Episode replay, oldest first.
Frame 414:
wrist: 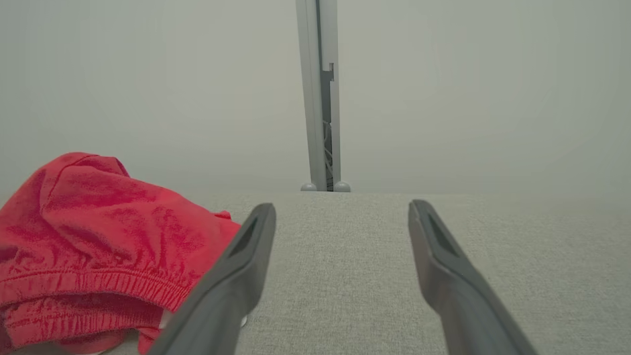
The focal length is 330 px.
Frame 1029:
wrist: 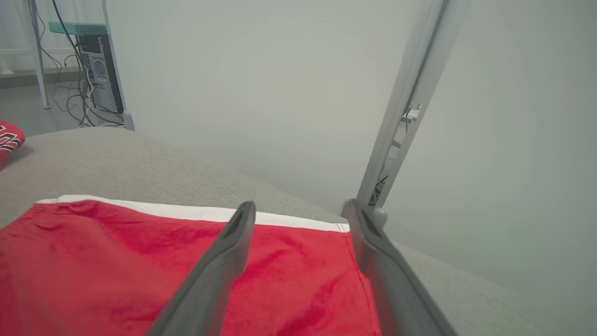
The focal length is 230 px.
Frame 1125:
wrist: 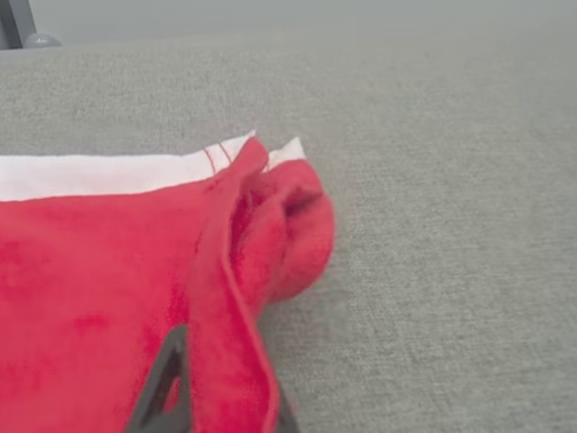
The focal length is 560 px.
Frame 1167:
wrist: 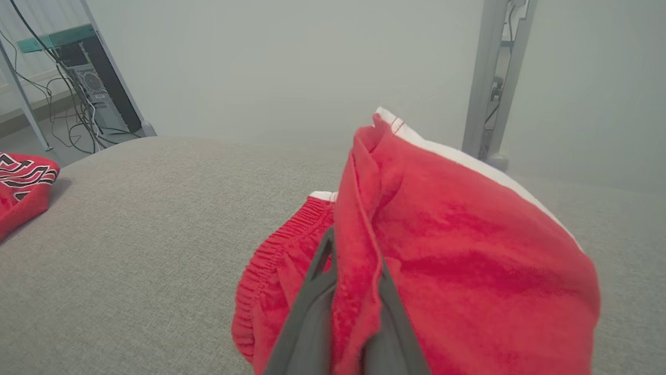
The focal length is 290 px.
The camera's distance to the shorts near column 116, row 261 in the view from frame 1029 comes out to 16.0 centimetres.
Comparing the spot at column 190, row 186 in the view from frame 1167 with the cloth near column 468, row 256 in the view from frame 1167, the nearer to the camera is the cloth near column 468, row 256 in the view from frame 1167.
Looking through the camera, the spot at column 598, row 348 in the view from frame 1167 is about 13.4 centimetres away.
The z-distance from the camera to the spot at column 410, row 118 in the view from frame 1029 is 46.7 centimetres.
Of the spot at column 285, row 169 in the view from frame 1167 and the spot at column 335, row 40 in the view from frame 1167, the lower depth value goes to the spot at column 285, row 169 in the view from frame 1167.
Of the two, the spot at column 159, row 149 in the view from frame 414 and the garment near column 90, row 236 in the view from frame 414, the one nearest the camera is the garment near column 90, row 236 in the view from frame 414.
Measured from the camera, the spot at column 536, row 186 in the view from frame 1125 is 20.0 centimetres away.
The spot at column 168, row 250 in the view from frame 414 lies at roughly 22.4 centimetres from the camera.
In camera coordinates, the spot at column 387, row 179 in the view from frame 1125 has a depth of 19.8 centimetres.
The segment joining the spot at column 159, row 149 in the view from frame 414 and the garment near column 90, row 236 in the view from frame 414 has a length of 60.2 centimetres.
